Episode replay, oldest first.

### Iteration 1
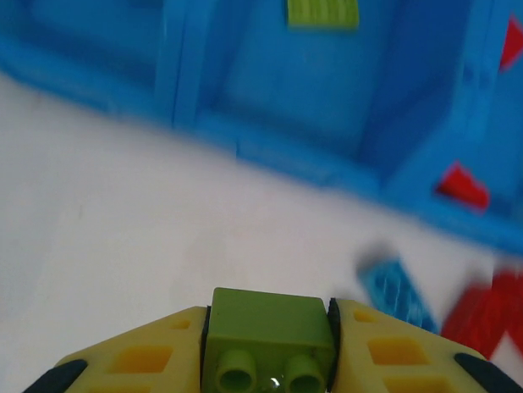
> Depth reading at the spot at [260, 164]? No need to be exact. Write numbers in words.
two hundred forty-five millimetres
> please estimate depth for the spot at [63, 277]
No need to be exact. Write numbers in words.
two hundred thirty millimetres
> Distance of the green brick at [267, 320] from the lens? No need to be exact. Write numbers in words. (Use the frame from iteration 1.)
seventy-nine millimetres
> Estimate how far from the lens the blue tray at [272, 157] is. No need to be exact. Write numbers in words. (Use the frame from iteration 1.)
two hundred twenty-five millimetres

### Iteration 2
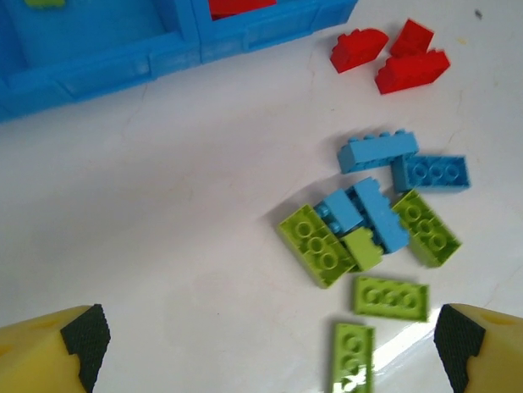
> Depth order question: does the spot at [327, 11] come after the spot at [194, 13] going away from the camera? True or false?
true
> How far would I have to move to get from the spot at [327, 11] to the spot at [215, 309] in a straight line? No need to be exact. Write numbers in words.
two hundred seventy-seven millimetres
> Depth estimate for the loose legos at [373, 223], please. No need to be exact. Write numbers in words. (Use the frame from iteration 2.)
two hundred seventy millimetres
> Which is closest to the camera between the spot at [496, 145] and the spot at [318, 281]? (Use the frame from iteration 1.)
the spot at [318, 281]

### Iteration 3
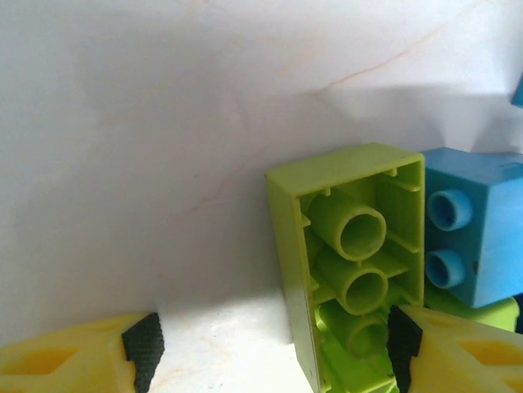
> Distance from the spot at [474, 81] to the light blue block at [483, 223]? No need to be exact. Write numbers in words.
forty-nine millimetres
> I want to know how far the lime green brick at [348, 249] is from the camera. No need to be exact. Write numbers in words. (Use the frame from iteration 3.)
seventy-eight millimetres
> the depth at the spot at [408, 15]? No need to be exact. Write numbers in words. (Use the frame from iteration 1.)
two hundred seventy-one millimetres

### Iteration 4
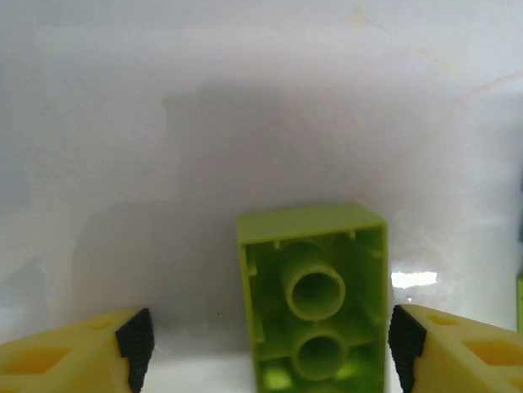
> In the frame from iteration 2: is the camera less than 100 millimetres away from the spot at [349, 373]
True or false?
false

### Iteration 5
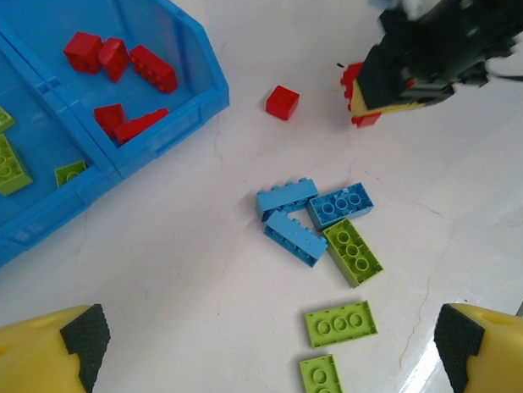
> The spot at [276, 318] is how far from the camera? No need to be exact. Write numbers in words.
three hundred twenty-one millimetres
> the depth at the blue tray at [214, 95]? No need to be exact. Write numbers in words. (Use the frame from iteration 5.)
three hundred seventy millimetres
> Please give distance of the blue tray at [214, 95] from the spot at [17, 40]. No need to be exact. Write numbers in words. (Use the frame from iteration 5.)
one hundred ninety-one millimetres
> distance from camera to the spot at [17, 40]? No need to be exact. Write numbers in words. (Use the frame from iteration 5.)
three hundred fourteen millimetres
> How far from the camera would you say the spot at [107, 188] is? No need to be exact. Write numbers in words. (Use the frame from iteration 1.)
two hundred forty-four millimetres
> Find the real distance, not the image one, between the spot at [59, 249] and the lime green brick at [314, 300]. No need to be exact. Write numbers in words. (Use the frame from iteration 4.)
sixty-five millimetres
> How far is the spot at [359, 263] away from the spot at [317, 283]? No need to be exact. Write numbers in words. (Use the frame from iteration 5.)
forty-seven millimetres
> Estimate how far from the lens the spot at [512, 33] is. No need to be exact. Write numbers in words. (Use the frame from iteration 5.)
two hundred thirty millimetres
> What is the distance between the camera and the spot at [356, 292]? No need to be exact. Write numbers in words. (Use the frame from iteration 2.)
two hundred seventy-five millimetres
